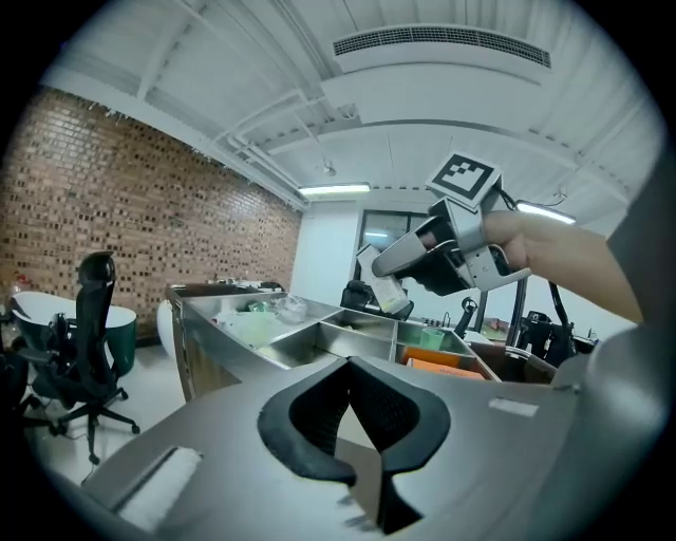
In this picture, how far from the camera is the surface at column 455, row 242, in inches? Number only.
5.9
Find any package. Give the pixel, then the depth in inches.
column 390, row 295, 7.8 inches
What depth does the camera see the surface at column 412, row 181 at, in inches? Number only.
88.8
